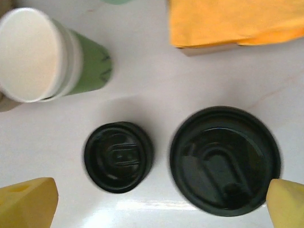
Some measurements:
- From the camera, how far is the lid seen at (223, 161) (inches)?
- 6.4 in
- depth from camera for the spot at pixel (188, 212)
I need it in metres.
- 0.308 m
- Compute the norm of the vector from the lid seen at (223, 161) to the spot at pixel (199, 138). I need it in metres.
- 0.024 m
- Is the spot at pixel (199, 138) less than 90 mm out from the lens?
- no
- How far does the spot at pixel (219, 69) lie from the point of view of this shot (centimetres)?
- 27.4 cm
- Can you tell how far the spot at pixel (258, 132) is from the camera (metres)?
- 0.161 m
